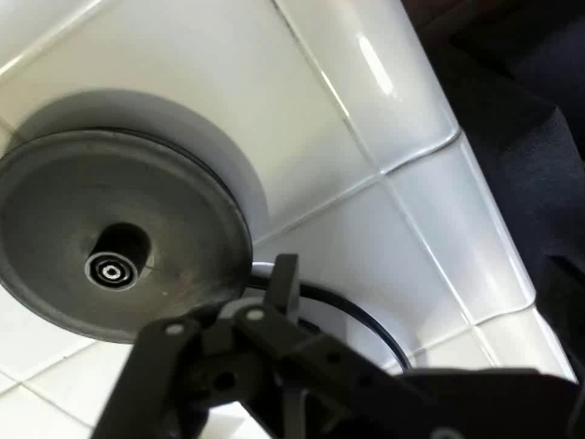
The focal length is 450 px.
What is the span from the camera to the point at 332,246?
296 millimetres

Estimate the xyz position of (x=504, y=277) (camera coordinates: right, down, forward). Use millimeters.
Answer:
(152, 42, 308)

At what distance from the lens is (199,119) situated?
25.2 centimetres

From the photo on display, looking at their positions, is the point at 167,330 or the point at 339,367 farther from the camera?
the point at 167,330

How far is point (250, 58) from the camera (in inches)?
9.26

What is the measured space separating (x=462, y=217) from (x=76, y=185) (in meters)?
0.228

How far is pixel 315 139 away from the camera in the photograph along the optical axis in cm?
25.7

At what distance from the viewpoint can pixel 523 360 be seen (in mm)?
355

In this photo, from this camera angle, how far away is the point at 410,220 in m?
0.284

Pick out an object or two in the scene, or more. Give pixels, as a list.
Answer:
- cord (360,314)

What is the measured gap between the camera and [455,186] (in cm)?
27.1

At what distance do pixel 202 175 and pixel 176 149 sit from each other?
0.019 m

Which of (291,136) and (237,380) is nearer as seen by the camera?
(237,380)

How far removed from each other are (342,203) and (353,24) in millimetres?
104

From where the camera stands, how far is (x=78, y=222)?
0.848 ft

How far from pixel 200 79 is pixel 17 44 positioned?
0.088 meters

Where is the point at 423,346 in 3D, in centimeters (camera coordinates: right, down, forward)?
(10.4, 10.0, 34.5)

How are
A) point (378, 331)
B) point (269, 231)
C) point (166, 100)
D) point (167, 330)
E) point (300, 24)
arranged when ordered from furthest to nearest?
point (378, 331) → point (269, 231) → point (166, 100) → point (300, 24) → point (167, 330)
